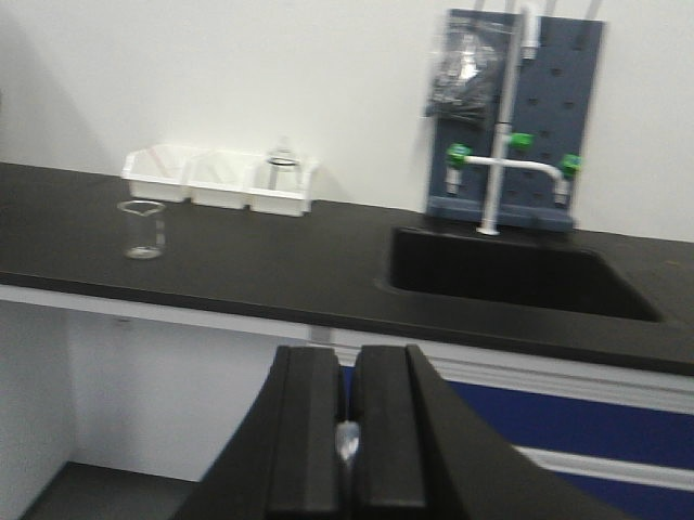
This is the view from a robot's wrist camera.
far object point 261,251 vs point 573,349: point 261,251
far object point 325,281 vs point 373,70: point 373,70
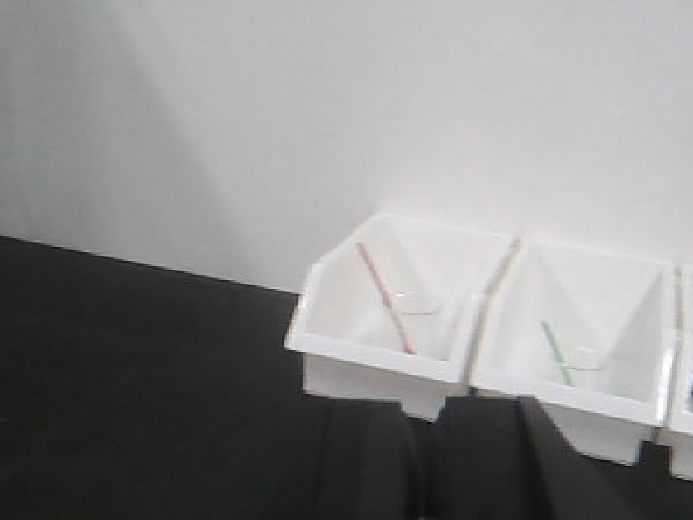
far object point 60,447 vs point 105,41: point 105,41
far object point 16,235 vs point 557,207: point 16,235
